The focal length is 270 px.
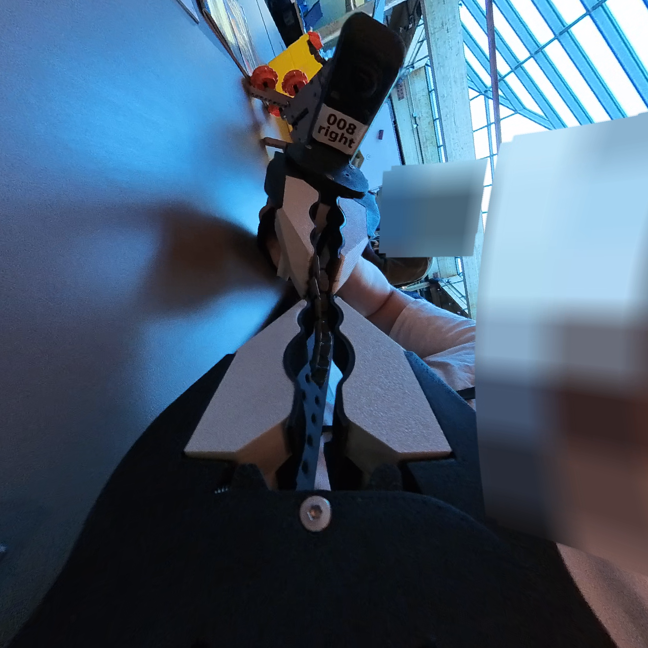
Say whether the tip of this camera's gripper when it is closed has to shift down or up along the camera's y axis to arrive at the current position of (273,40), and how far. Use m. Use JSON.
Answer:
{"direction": "up", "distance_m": 0.784}

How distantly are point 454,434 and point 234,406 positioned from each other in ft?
0.191

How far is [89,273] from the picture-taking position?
0.328ft

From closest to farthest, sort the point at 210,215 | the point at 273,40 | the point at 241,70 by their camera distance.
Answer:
1. the point at 210,215
2. the point at 241,70
3. the point at 273,40

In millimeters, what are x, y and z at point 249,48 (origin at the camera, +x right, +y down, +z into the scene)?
(-118, -436, 430)

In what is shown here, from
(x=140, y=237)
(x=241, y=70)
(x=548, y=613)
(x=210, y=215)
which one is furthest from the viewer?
(x=241, y=70)

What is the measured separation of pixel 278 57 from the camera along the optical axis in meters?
0.537

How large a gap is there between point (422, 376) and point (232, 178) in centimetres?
24.4

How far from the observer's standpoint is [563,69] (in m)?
4.580

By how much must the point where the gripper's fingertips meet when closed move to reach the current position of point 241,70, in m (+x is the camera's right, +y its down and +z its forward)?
(-0.108, -0.320, 0.206)

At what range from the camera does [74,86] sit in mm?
115

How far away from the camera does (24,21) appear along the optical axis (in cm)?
10.2

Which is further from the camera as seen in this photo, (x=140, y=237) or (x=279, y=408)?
(x=140, y=237)

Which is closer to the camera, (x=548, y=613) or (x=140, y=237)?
(x=548, y=613)

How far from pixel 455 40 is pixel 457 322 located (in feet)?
23.108

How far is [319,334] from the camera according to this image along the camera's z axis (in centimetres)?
13.9

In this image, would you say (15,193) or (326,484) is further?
(326,484)

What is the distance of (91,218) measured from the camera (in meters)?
0.106

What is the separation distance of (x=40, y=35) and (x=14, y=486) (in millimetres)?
161

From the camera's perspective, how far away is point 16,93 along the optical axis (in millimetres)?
92

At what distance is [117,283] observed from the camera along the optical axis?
0.359 feet

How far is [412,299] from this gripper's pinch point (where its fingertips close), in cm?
35.6

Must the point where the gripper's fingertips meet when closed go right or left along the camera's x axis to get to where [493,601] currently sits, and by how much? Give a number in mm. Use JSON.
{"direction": "right", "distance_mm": 26}

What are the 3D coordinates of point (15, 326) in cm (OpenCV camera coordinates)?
(-8.6, 0.1, 7.6)

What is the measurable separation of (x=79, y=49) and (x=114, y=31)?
1.71 inches

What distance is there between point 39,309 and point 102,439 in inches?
1.77

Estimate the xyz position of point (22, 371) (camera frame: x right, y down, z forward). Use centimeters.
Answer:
(-8.3, 1.3, 7.5)
